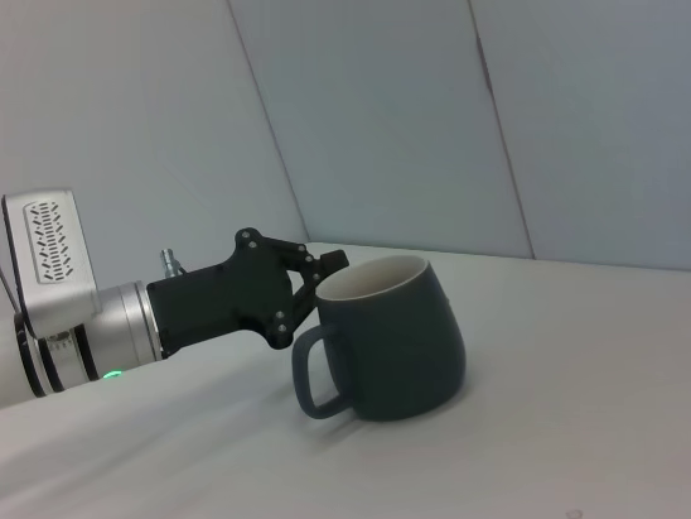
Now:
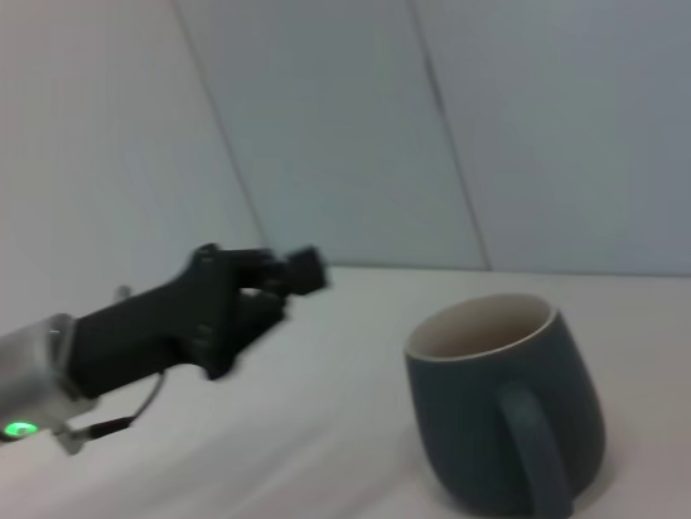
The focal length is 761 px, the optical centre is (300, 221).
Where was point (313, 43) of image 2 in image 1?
[360, 20]
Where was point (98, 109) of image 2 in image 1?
[141, 81]
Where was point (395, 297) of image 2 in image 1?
hidden
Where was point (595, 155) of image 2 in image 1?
[651, 146]
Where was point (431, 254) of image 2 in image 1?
[472, 240]
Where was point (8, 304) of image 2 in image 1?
hidden
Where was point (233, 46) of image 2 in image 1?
[278, 20]
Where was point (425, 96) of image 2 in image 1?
[474, 78]
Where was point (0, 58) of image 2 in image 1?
[46, 27]
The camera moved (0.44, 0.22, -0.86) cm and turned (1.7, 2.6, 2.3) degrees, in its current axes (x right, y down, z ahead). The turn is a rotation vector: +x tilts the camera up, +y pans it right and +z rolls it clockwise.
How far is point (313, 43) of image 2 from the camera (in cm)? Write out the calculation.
Match in image 1: (360, 20)
Lens distortion: small
Without the rotation = (360, 20) rotated by (-1.7, -2.6, -2.3) degrees = (317, 43)
Shift in x = 317 - 313 = 4 px, too small to triangulate
Depth by eye: about 76.4 cm
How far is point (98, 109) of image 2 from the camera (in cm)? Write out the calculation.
Match in image 1: (141, 81)
Lens distortion: small
Without the rotation = (141, 81) rotated by (-1.7, -2.6, -2.3) degrees = (100, 110)
Shift in x = 100 - 98 = 2 px, too small to triangulate
Depth by eye: about 90.2 cm
